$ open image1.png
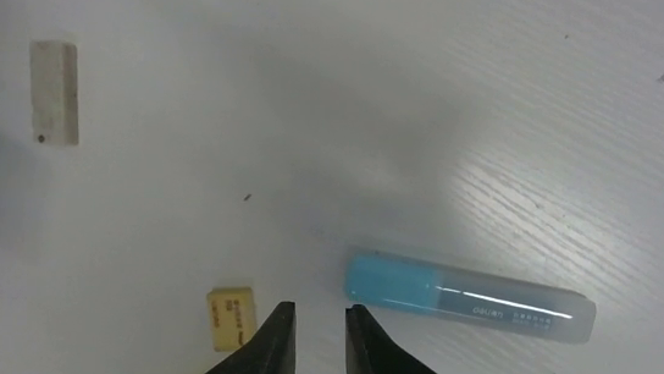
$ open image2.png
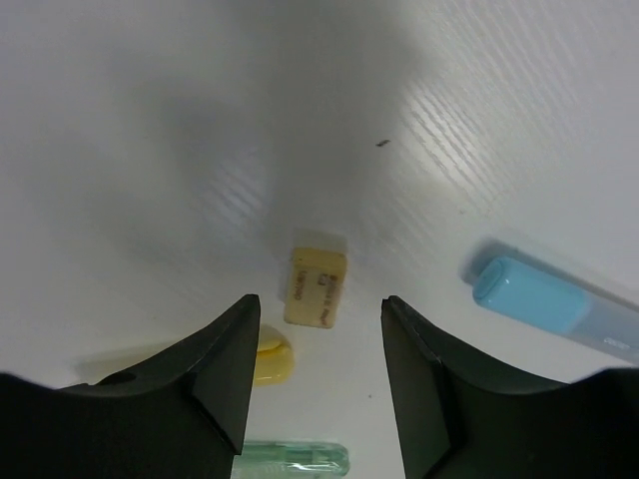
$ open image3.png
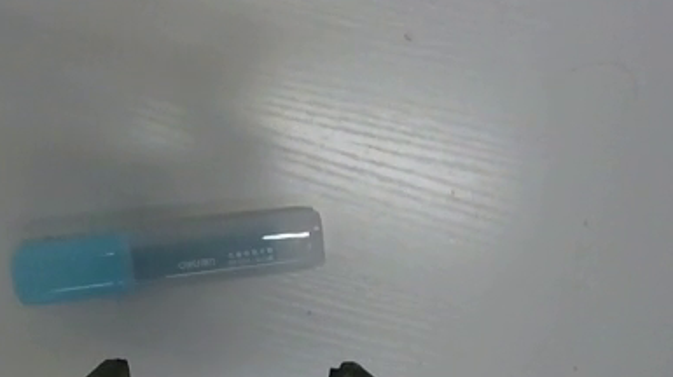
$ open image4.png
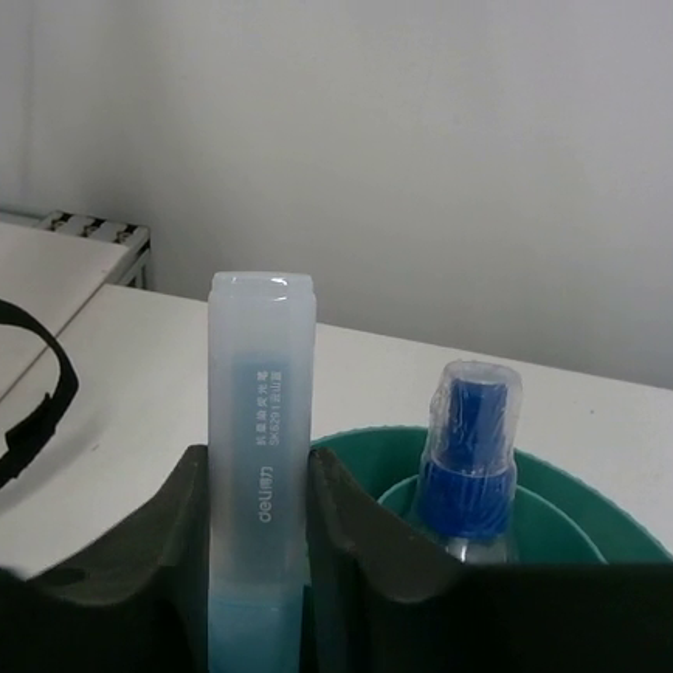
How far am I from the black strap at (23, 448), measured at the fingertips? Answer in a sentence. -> The distance separating the black strap at (23, 448) from the fingertips is 166 mm.
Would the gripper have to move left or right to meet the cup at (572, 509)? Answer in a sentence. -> Relative to the end effector, the cup at (572, 509) falls on the right.
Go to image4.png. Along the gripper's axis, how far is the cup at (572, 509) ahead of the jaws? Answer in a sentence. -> Counting only the direction the gripper points, the cup at (572, 509) is ahead of the jaw tips by 21 mm.
